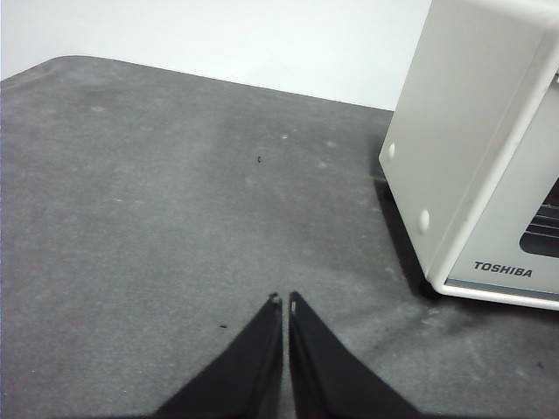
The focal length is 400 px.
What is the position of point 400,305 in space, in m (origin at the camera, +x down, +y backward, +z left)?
(0.071, -0.294, -0.090)

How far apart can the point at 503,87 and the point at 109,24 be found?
62.8 centimetres

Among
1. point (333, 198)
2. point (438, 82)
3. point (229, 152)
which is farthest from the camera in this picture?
point (229, 152)

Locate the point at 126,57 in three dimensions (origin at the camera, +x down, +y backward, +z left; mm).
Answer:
(-256, -675, 257)

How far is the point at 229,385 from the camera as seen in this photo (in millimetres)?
73

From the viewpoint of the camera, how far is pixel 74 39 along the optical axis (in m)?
0.66

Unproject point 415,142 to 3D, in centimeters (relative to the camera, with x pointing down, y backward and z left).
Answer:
(-5.8, -34.1, -11.7)

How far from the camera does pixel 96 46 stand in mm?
668

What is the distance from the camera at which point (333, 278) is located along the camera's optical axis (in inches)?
12.11

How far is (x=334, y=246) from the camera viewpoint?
0.34m

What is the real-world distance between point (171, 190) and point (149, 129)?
13.9cm

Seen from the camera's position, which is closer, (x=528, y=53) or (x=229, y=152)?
(x=528, y=53)

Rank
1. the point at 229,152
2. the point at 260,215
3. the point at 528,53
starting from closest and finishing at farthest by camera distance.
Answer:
the point at 528,53
the point at 260,215
the point at 229,152

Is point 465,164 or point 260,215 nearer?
point 465,164

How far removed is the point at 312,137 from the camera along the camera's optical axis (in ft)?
1.76

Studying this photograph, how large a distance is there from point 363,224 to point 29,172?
12.20 inches

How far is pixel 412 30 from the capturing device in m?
0.63

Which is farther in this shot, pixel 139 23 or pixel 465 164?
pixel 139 23

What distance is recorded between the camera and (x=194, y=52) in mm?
663

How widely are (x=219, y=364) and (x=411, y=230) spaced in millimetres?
264

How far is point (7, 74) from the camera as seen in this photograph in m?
0.70

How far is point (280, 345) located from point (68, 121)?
0.46 metres

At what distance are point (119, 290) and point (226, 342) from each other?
81 mm
